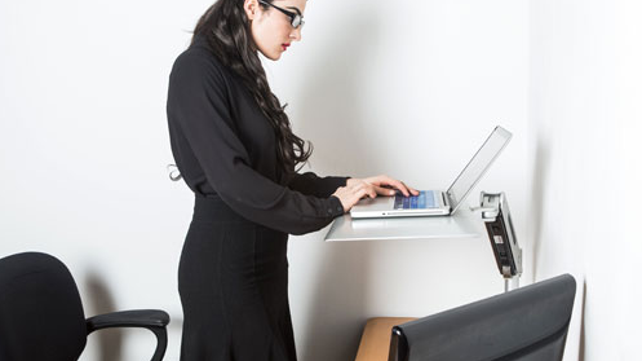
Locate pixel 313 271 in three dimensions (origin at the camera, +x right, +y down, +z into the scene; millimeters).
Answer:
(-28, 325, 2822)

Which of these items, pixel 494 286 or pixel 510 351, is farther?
pixel 494 286

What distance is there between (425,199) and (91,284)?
151 centimetres

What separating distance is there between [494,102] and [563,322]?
1.46 meters

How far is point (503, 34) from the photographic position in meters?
2.57

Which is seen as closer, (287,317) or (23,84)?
(287,317)

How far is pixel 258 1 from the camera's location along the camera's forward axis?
1.96 m

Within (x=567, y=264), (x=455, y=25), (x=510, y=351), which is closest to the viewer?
(x=510, y=351)

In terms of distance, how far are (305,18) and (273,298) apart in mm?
1078

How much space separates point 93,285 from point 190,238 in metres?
1.11

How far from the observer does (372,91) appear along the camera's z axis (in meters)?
2.68

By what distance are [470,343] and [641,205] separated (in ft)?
0.95

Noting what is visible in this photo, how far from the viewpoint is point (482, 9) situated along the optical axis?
2.57 m

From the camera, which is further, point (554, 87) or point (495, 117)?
point (495, 117)

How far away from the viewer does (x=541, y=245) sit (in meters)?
2.11

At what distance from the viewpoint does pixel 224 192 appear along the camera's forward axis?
5.94ft

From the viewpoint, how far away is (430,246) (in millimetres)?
2741

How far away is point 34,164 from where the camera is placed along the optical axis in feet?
9.49

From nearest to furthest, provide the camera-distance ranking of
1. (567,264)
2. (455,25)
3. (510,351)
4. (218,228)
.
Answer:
(510,351)
(567,264)
(218,228)
(455,25)

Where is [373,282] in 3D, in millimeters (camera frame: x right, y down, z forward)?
(189, 364, 2793)

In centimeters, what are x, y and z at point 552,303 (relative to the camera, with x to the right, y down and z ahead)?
(36, 19, 121)

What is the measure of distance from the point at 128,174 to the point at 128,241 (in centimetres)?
25

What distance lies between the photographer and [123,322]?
255 cm
